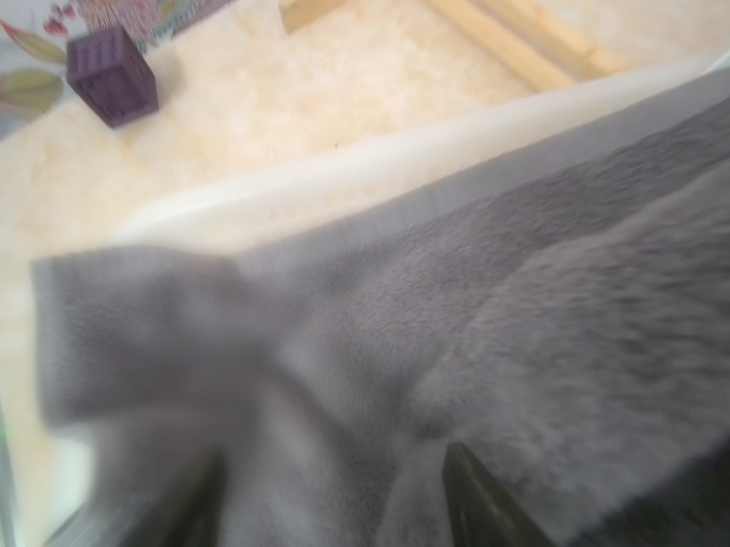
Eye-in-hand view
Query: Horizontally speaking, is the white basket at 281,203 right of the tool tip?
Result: No.
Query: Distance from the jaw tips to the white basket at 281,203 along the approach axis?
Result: 95 mm in the pointing direction.
